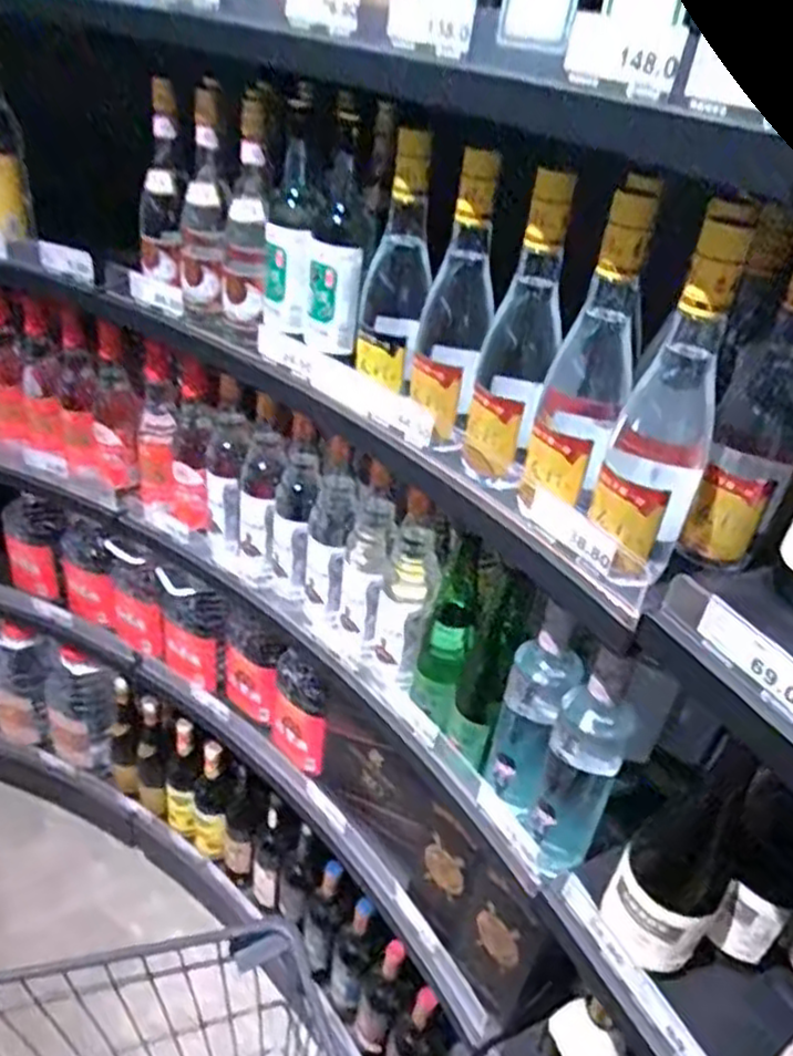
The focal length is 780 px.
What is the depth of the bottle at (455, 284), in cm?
72.3
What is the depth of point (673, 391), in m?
0.531
